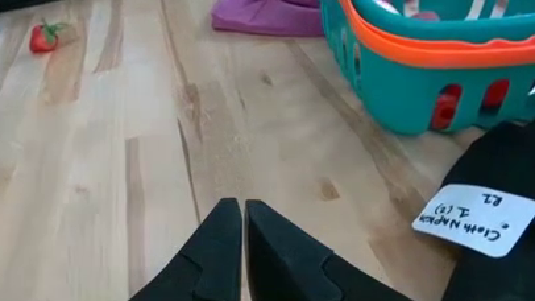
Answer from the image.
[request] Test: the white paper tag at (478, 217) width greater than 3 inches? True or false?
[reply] False
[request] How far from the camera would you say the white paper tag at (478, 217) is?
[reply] ~8.2 inches
